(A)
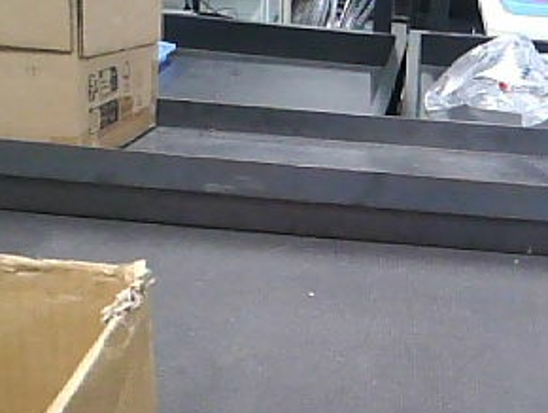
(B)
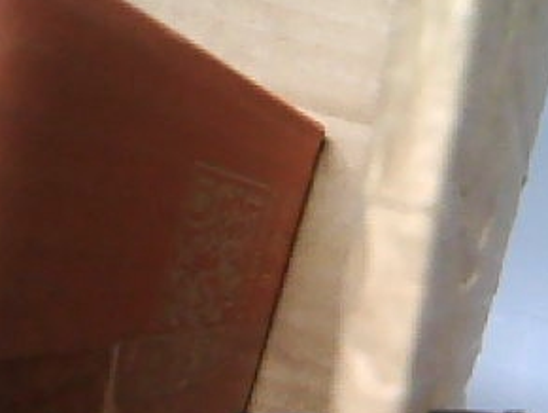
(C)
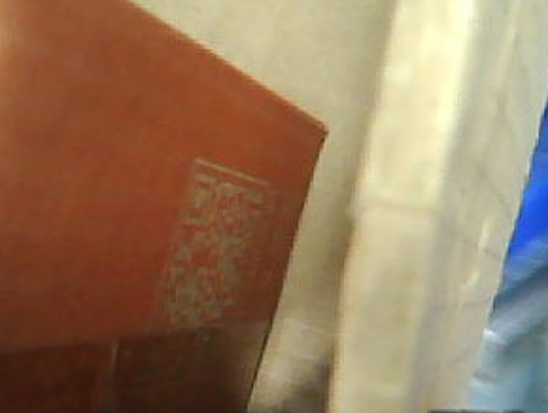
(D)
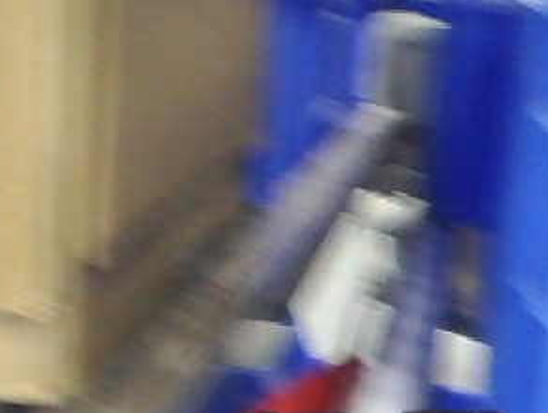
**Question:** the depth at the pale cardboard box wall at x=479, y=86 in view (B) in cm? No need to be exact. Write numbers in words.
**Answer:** Eleven centimetres

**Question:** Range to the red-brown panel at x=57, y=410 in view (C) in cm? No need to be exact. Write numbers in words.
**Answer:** Fifteen centimetres

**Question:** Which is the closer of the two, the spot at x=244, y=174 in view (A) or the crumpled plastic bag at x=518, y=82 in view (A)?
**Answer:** The spot at x=244, y=174 in view (A)

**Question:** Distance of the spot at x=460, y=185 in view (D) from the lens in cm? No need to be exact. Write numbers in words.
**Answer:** Sixty-seven centimetres

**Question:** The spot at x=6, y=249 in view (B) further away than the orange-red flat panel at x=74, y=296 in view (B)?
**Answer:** No

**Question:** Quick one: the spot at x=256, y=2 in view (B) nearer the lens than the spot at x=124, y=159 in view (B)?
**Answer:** No

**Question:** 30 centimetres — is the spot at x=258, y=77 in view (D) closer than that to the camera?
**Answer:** No

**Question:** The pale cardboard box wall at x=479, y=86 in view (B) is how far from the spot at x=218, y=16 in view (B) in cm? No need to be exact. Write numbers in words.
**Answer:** Nineteen centimetres

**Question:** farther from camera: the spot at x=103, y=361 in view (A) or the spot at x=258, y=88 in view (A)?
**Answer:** The spot at x=258, y=88 in view (A)

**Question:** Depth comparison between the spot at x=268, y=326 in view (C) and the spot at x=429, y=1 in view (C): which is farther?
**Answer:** The spot at x=268, y=326 in view (C)

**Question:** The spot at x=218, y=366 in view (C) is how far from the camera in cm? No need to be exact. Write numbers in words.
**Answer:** Twenty-three centimetres

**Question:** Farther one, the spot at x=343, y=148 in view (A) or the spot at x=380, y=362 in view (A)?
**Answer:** The spot at x=343, y=148 in view (A)

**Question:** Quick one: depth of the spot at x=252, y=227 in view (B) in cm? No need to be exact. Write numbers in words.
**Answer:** Twenty-five centimetres

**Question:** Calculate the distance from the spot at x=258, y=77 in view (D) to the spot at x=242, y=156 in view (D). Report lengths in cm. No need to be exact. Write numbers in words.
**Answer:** Five centimetres

